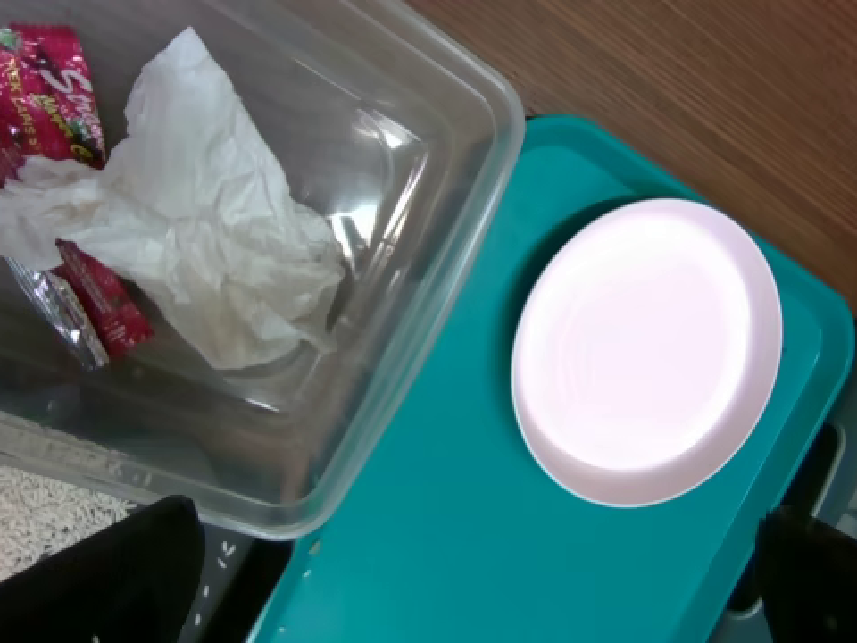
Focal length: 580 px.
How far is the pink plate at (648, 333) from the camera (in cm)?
33.8
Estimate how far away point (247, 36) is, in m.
0.261
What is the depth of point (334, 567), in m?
0.326
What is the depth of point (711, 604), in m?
0.415
